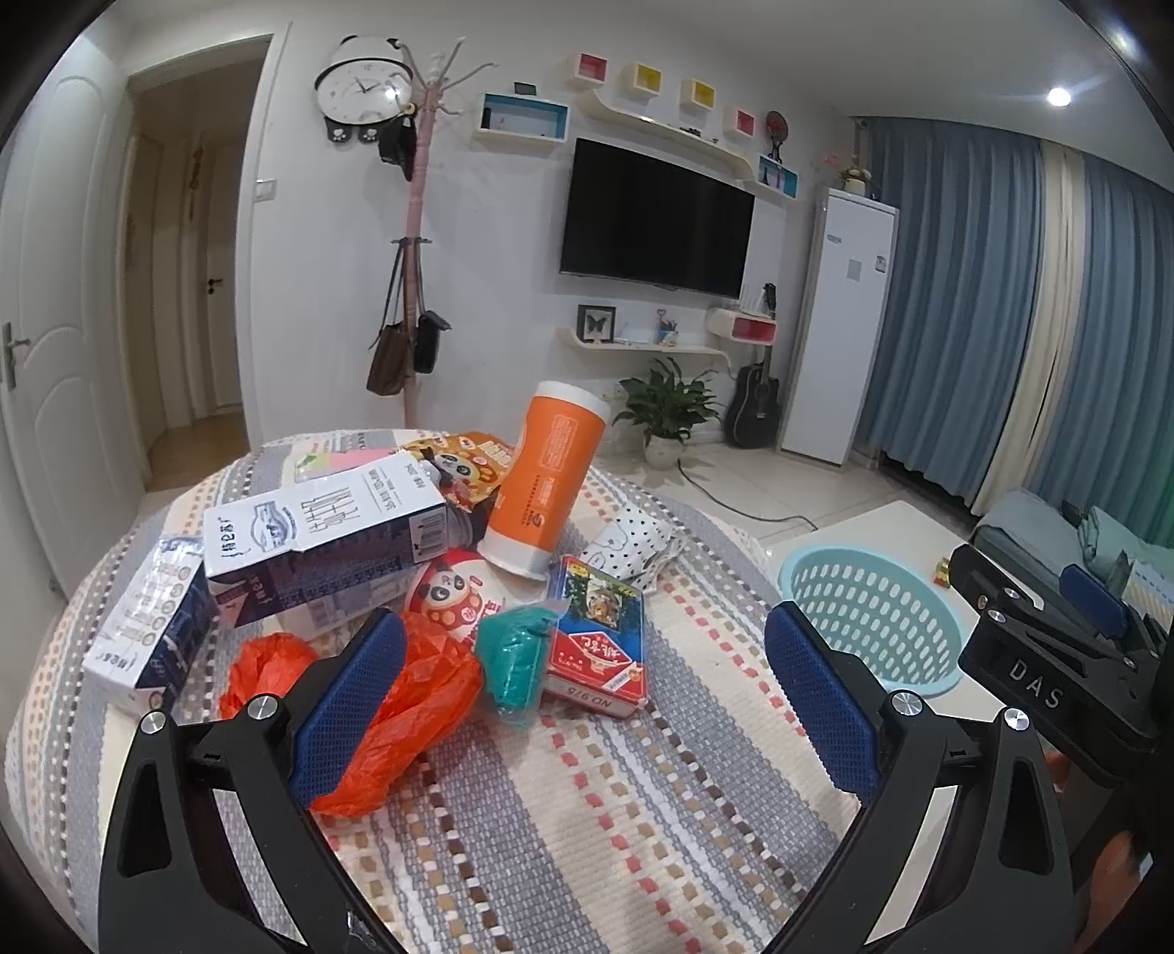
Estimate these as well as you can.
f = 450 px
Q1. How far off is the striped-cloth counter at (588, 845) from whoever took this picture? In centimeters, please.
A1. 15 centimeters.

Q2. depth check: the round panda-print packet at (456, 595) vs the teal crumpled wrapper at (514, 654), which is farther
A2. The round panda-print packet.

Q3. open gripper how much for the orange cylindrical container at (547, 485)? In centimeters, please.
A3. 4 centimeters.

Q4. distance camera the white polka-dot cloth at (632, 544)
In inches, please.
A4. 13 inches.

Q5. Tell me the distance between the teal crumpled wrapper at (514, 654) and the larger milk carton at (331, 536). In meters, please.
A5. 0.10 meters.

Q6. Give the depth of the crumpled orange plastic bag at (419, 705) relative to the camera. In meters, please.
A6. 0.16 meters.

